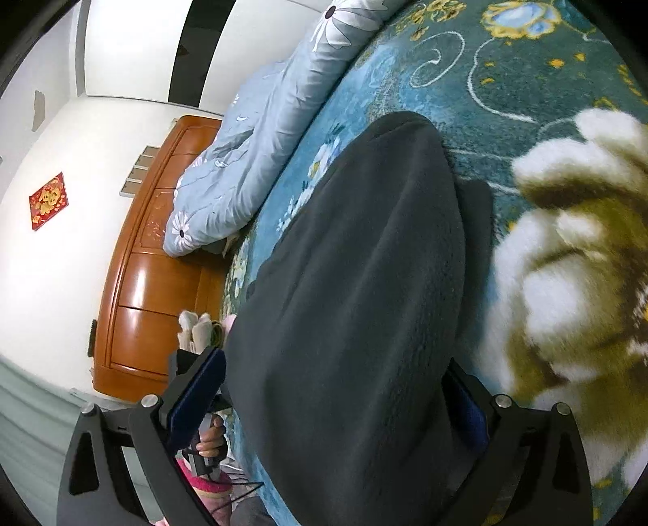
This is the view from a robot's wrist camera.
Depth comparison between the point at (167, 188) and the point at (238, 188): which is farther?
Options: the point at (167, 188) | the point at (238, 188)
the point at (167, 188)

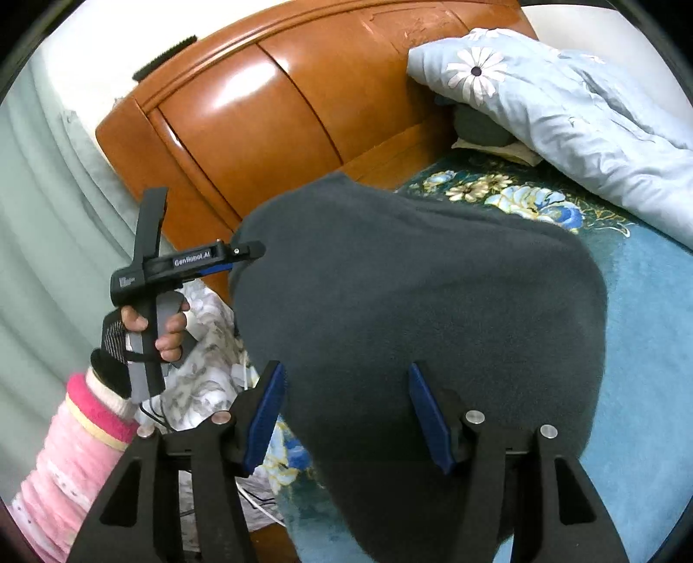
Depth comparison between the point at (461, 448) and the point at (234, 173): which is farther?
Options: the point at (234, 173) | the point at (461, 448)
the point at (234, 173)

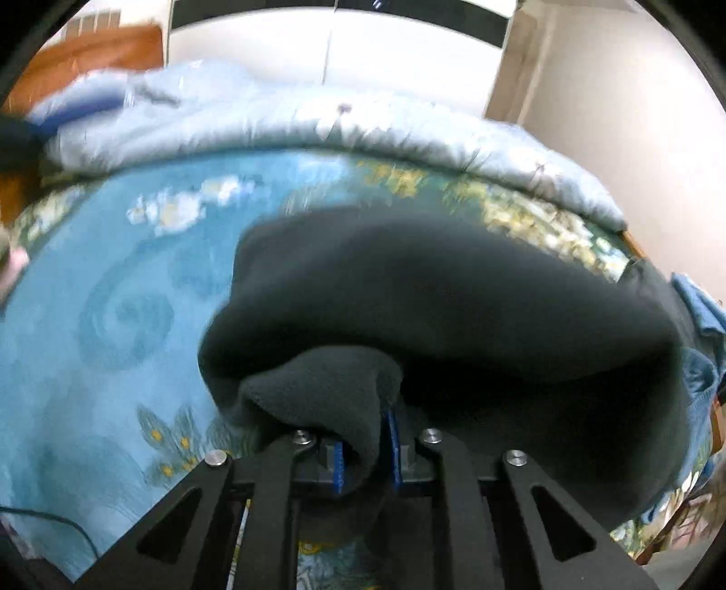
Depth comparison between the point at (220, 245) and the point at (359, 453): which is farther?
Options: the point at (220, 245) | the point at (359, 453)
the point at (220, 245)

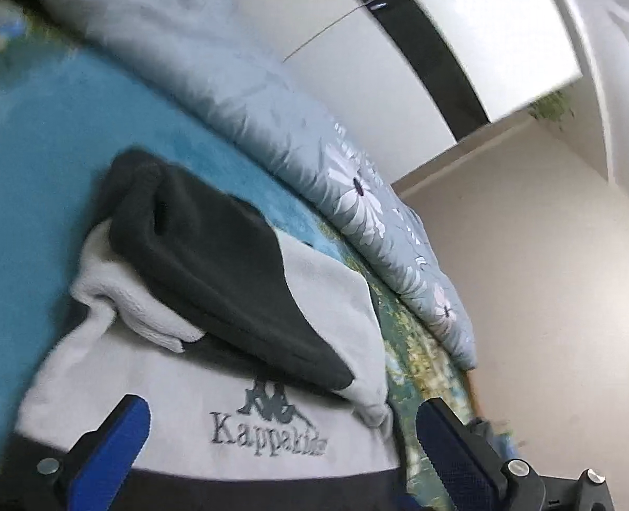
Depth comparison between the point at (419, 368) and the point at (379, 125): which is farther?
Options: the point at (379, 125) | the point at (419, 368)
the point at (379, 125)

